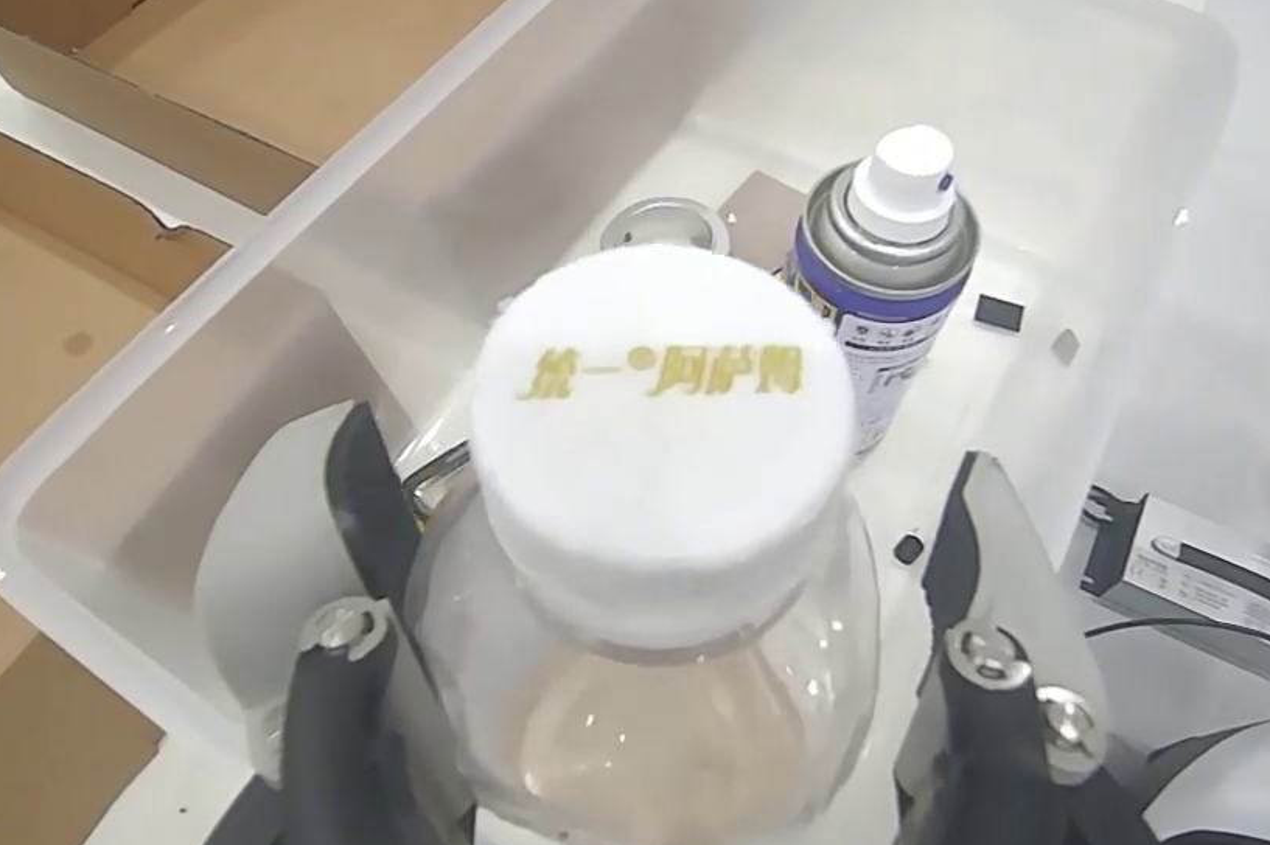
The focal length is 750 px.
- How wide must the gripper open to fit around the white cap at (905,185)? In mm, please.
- 22 mm
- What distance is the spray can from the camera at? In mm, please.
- 169 mm
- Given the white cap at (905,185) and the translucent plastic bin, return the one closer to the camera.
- The white cap
